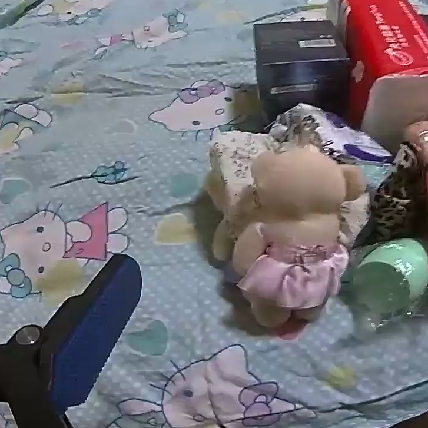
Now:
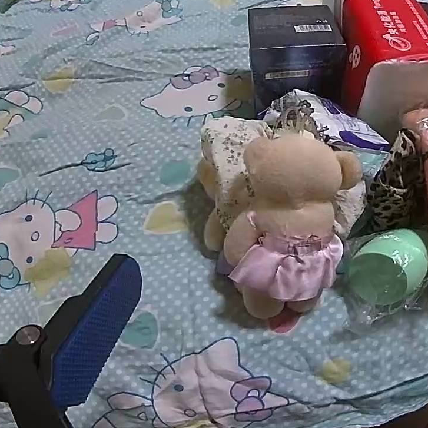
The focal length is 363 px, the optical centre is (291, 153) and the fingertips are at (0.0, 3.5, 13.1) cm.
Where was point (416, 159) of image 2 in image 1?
[418, 170]
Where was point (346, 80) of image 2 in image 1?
[350, 94]
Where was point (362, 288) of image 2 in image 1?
[366, 296]
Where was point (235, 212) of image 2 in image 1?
[243, 223]
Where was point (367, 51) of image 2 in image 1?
[369, 66]
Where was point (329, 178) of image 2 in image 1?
[334, 190]
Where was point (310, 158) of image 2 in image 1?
[315, 171]
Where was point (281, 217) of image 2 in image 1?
[287, 228]
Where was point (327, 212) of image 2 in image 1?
[331, 223]
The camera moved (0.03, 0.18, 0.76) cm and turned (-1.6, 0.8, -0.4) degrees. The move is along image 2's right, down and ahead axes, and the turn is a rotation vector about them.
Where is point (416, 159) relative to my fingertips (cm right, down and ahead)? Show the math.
Match in image 1: (418, 170)
Lens distortion: small
With the camera's turn undone = (418, 170) rotated by (1.6, -0.8, 0.4) degrees = (412, 161)
Shift in x = 412 - 416 = -4 px, too small to triangulate
Estimated depth ≈ 21.3 cm
Right of the camera ≈ 7.7 cm
Down from the camera ≈ 0.4 cm
From the fingertips = (right, down, depth) - fingertips = (7.7, 0.4, 21.3) - (0.0, 3.5, 13.1) = (7.7, -3.1, 8.2) cm
Is that point where the fingertips would close? no
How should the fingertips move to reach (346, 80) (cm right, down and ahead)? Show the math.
Match in image 1: (350, 94)
Lens distortion: small
With the camera's turn undone = (350, 94) rotated by (1.6, -0.8, 0.4) degrees = (346, 84)
Shift in y = 84 - 80 = 4 px, too small to triangulate
Estimated depth ≈ 27.9 cm
Right of the camera = (x - centre x) * depth / focal length = (346 - 291) * 27.9 / 363 = 4.2 cm
Down from the camera = (y - centre y) * depth / focal length = (80 - 153) * 27.9 / 363 = -5.6 cm
From the fingertips = (right, down, depth) - fingertips = (4.2, -5.6, 27.9) - (0.0, 3.5, 13.1) = (4.2, -9.1, 14.8) cm
Is that point where the fingertips would close? no
